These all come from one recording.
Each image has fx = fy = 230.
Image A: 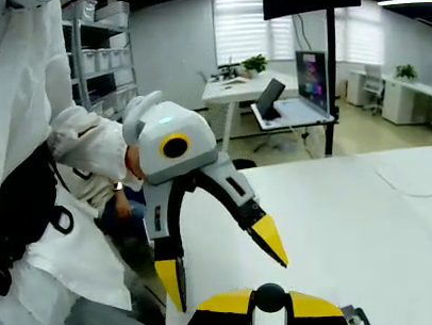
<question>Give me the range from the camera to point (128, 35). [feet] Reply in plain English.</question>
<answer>The depth is 8.6 ft.</answer>
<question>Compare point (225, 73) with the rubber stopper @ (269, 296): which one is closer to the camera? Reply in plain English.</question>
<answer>Looks like the rubber stopper @ (269, 296).</answer>
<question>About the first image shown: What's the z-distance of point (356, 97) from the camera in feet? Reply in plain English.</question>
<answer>That's 12.3 ft.</answer>
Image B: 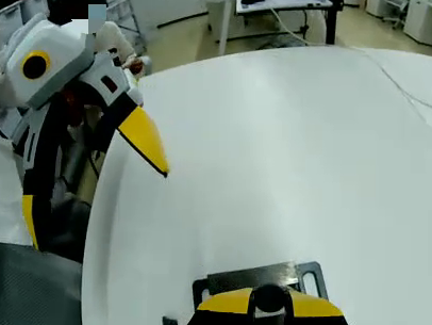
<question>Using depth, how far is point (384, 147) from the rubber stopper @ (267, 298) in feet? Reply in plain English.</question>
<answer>Close to 1.0 ft.</answer>
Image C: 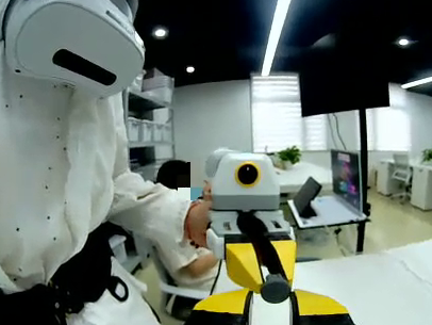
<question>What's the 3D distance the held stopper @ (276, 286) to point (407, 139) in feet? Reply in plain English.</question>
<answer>Approximately 18.2 ft.</answer>
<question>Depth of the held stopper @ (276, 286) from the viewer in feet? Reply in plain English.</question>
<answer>It's about 0.4 ft away.</answer>
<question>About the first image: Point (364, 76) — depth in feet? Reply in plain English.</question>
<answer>It's 11.3 ft away.</answer>
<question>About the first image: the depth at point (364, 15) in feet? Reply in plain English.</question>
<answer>10.9 ft.</answer>
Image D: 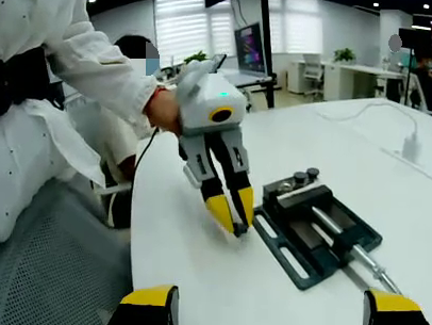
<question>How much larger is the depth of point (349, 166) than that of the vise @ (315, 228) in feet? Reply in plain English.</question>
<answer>I'd say 0.5 ft.</answer>
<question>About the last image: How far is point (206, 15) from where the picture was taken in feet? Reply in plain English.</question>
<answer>Approximately 12.8 ft.</answer>
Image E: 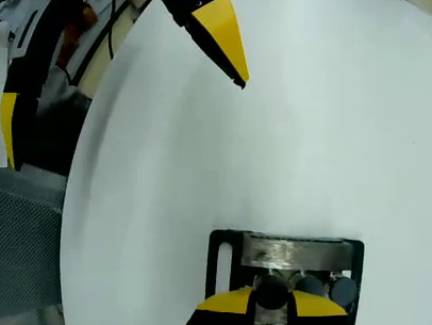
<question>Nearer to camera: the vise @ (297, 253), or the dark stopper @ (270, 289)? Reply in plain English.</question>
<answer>The dark stopper is closer.</answer>
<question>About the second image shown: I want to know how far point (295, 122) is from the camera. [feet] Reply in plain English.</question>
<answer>I'd say 1.1 ft.</answer>
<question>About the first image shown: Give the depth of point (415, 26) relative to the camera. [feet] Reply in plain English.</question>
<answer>The depth is 10.1 ft.</answer>
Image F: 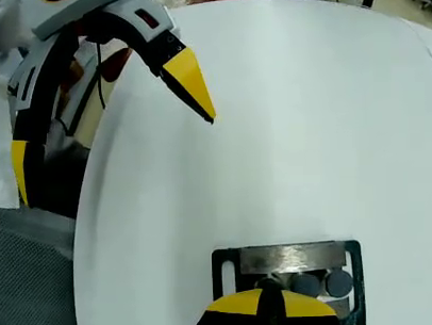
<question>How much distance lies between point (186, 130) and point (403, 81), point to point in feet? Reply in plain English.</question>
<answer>Best guess: 1.1 ft.</answer>
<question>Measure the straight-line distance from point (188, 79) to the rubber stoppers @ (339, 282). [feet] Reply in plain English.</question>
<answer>Somewhere around 0.5 ft.</answer>
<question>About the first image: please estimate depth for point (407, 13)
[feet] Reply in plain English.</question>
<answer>I'd estimate 9.8 ft.</answer>
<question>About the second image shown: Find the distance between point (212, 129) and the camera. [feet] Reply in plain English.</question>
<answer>Depth: 1.2 ft.</answer>
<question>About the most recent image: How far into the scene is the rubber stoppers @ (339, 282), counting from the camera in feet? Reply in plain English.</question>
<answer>Its depth is about 0.4 ft.</answer>
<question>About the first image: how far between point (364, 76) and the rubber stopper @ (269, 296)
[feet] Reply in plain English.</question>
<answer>That's roughly 15.4 ft.</answer>
